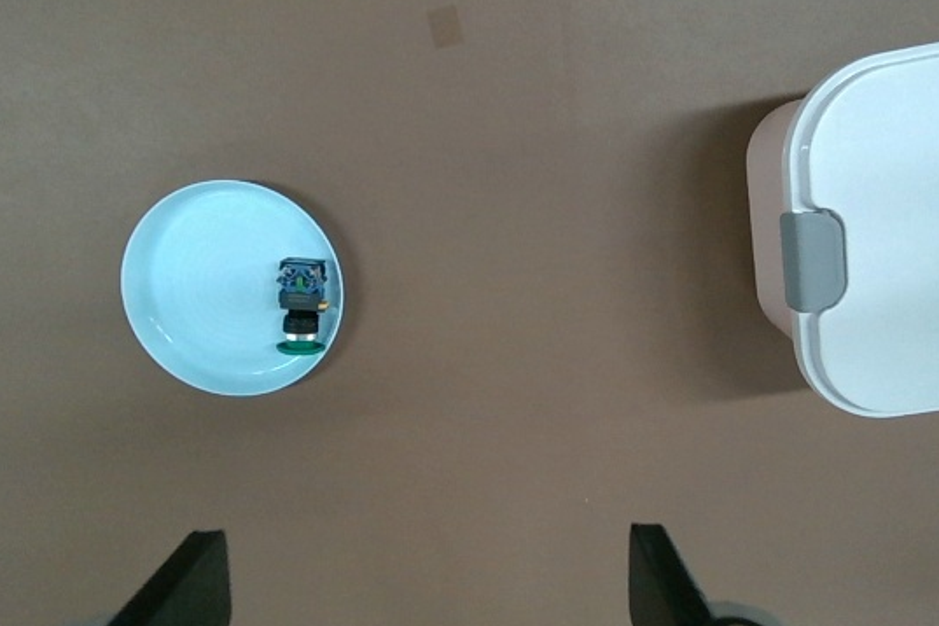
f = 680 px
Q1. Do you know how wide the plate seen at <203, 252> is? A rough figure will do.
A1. 19 centimetres

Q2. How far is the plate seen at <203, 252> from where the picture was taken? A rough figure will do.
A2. 57 centimetres

